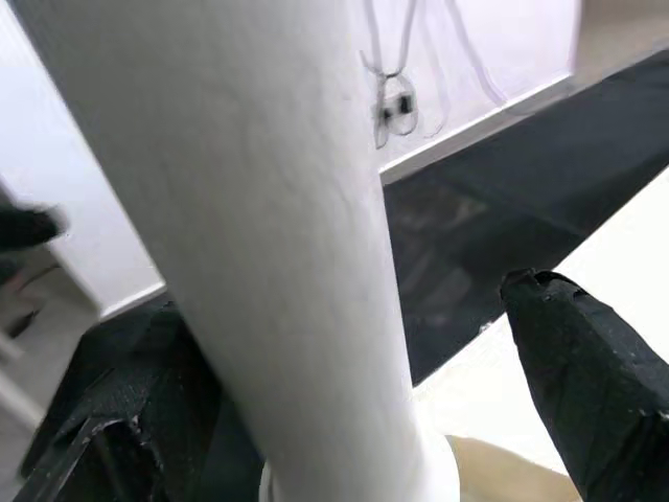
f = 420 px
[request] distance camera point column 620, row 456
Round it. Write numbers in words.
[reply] six centimetres
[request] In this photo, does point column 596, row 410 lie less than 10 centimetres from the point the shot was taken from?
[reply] yes
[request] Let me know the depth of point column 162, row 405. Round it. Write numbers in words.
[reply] six centimetres
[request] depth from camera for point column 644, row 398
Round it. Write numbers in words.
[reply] six centimetres
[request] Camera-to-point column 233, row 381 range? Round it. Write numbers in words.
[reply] seven centimetres
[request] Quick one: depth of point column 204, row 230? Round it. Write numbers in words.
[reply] six centimetres
